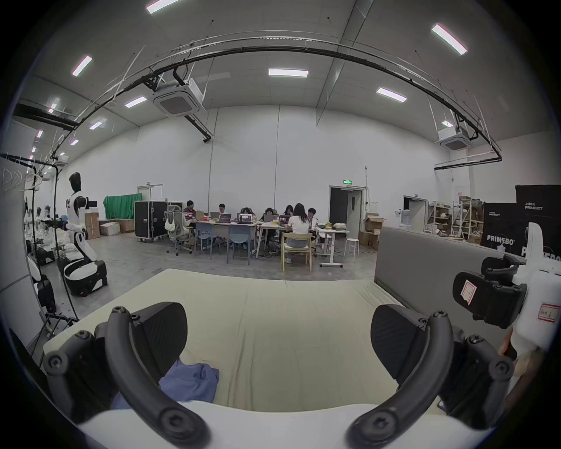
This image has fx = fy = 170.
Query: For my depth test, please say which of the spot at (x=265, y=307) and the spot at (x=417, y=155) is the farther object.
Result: The spot at (x=417, y=155).
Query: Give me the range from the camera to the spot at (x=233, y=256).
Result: Approximately 3.67 meters.
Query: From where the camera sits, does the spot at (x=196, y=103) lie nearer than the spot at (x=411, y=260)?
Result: No
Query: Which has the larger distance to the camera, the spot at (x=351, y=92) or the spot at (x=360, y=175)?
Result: It would be the spot at (x=360, y=175).
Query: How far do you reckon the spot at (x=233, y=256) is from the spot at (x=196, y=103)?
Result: I'd say 3.52 meters.
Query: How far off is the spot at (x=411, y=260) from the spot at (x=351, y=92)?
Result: They're about 6.25 meters apart.
